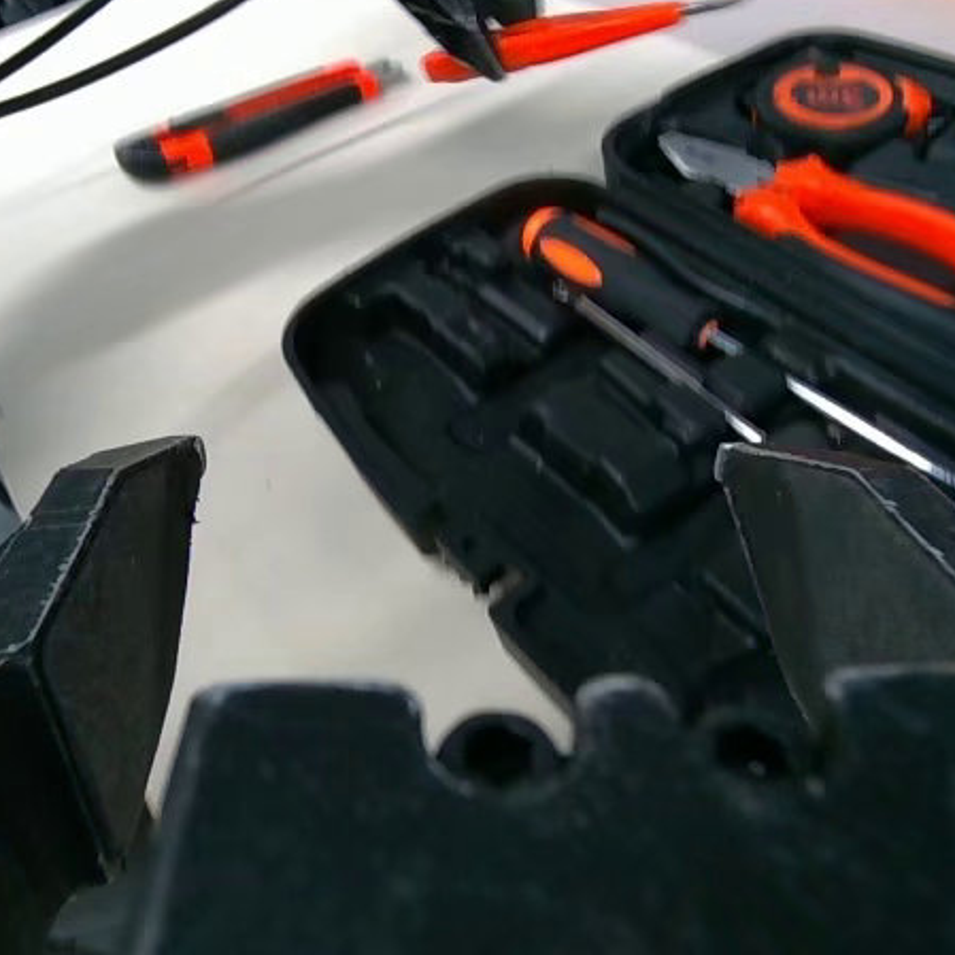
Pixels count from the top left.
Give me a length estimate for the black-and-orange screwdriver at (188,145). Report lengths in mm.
It's about 151 mm long.
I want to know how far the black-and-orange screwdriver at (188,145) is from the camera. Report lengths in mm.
405 mm.
